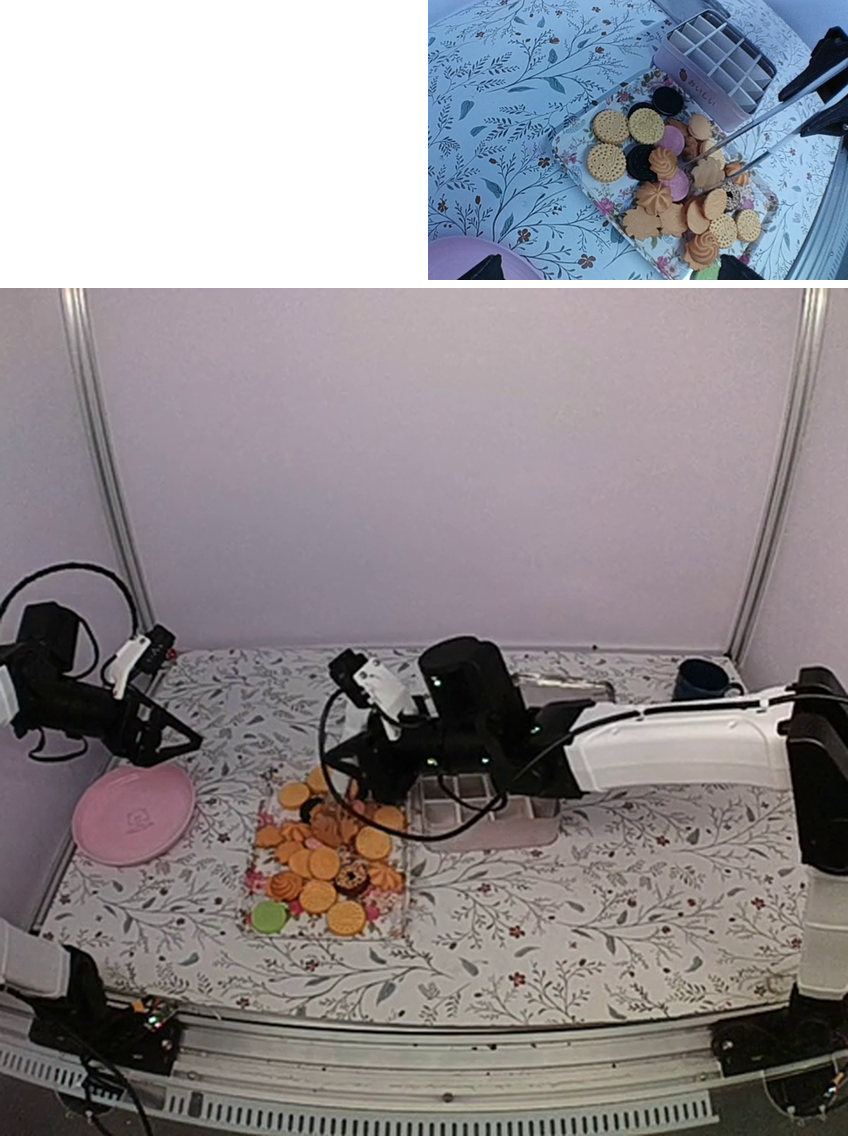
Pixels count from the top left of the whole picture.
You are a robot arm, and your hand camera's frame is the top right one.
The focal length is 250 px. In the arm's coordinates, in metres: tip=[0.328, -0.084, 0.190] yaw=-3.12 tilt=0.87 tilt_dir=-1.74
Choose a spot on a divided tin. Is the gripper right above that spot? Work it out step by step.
Divided tin: at (719, 54)
Spot straight below the gripper: (575, 255)
Gap right in the image: about 0.213 m
Gap up in the image: about 0.289 m
Image right, in the arm's axes = (cos(yaw), sin(yaw)) = (cos(-3.12), sin(-3.12)) = (-1.000, -0.022)
Image up, in the arm's axes = (-sin(yaw), cos(yaw)) = (0.022, -1.000)
Move = gap right * image right + gap up * image up = 0.213 * (-1.000, -0.022) + 0.289 * (0.022, -1.000) = (-0.207, -0.294) m
New position = tip + move = (0.328, -0.084) + (-0.207, -0.294) = (0.121, -0.378) m
Distance to move = sqrt((-0.207)^2 + (-0.294)^2) = 0.360 m
Lined up (within 0.02 m)? 0.360 >= 0.02, so no
